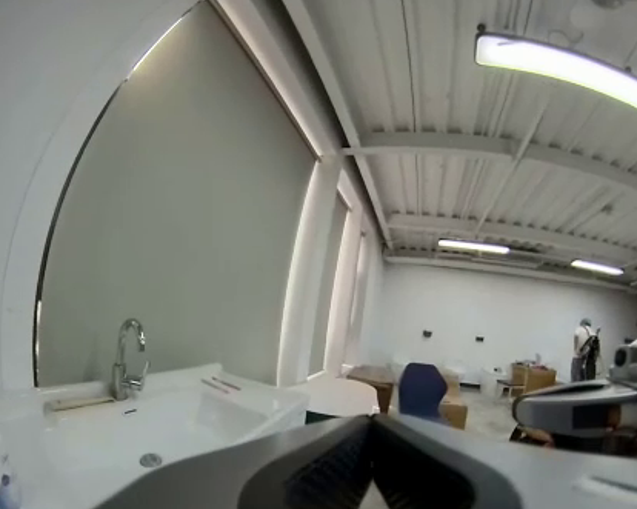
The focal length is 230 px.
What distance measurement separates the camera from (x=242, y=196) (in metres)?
1.363

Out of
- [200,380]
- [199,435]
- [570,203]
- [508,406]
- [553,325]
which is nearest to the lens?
[199,435]

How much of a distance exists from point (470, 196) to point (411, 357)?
2884 mm

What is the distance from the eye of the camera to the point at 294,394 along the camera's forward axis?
831 millimetres

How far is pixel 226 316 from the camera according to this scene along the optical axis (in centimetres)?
125.7

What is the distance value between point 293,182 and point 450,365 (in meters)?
3.872

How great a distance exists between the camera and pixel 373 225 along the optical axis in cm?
357.4

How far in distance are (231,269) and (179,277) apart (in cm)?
33.6

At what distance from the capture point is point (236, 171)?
1305 millimetres

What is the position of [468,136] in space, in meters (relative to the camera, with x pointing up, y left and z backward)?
(1.116, -1.247, -1.734)

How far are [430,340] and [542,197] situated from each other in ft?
9.551

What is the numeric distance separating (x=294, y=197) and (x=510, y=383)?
4255mm

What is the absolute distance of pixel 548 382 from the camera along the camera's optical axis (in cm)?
202.4

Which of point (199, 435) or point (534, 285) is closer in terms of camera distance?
point (199, 435)

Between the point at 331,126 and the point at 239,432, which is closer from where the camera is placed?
the point at 239,432

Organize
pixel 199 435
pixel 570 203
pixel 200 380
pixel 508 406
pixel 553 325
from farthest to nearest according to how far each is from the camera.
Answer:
pixel 553 325 → pixel 508 406 → pixel 570 203 → pixel 200 380 → pixel 199 435

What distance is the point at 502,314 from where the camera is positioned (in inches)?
128.85

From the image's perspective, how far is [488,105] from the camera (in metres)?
1.424

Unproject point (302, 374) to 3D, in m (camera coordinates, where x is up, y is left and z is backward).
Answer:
(-0.975, 0.162, -1.745)

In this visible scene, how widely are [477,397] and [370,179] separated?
3897mm

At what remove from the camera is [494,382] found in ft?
9.251

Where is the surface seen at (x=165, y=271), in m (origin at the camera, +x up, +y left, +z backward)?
(-0.047, 0.651, -0.932)

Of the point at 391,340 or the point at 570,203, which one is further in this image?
the point at 391,340
